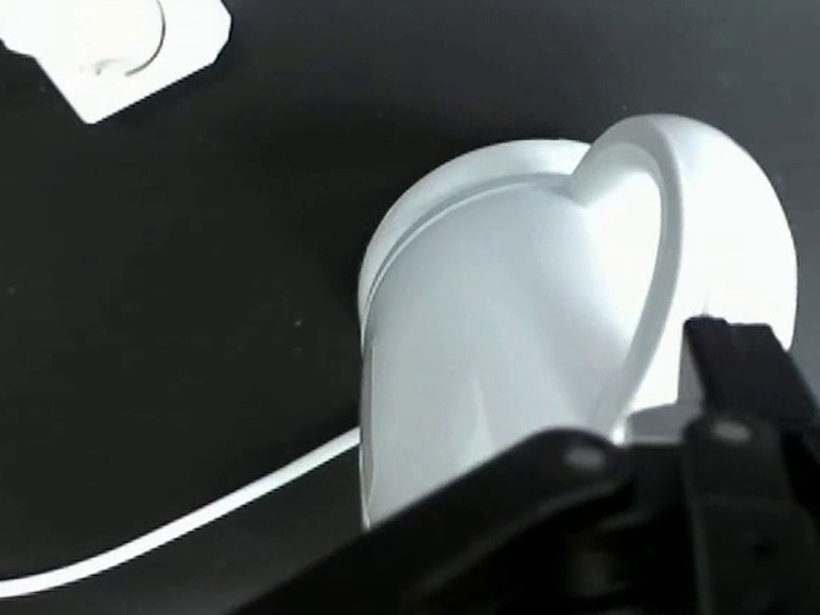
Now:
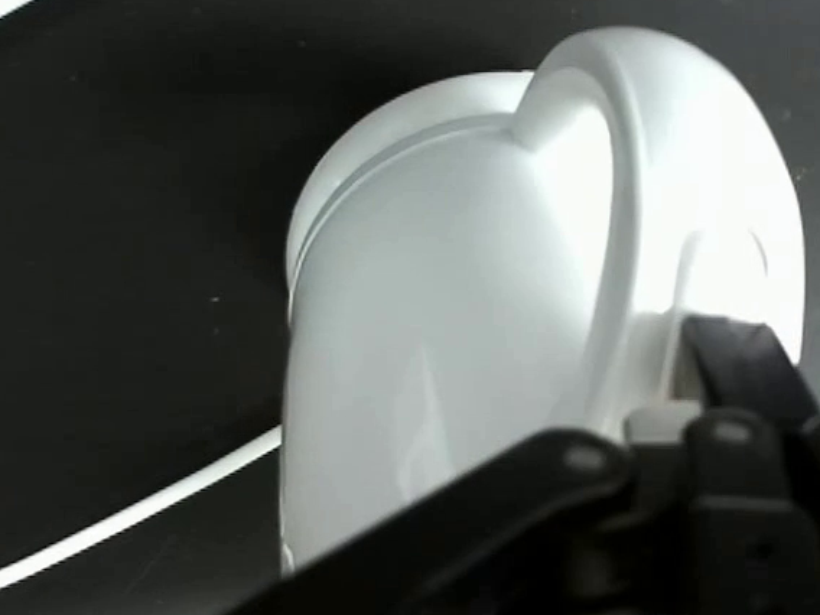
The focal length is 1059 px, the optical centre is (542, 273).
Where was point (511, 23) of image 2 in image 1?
[554, 100]
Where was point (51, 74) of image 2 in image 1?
[183, 135]
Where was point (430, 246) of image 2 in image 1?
[482, 272]
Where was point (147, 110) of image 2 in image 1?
[256, 165]
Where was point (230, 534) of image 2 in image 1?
[298, 531]
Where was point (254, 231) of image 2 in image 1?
[334, 265]
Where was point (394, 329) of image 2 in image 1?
[452, 335]
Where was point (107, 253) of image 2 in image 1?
[215, 281]
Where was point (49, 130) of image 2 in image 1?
[177, 179]
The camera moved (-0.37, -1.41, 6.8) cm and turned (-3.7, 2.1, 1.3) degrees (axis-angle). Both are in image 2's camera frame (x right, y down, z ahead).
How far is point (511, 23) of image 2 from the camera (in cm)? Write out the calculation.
Same point in image 1: (554, 100)
Lens distortion: small
Without the rotation = (554, 100) rotated by (3.7, -2.1, -1.3) degrees = (510, 29)
Shift in y = 29 − 23 = 6 px, too small to triangulate
Depth ≈ 31.4 cm
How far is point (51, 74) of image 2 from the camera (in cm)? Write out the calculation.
Same point in image 1: (183, 135)
Lens distortion: small
Without the rotation = (183, 135) rotated by (3.7, -2.1, -1.3) degrees = (131, 71)
Shift in x = 131 − 51 = 80 px
Pixels from centre = 131 − 542 = -411 px
Depth = (focal length × move right − pixels from centre × move ahead) ÷ shift = (1059 × (-0.37) − (-411) × 6.8) ÷ 80 = (-391.83 − (-2794.8)) ÷ 80 = 2402.97 ÷ 80 = 30.0 cm
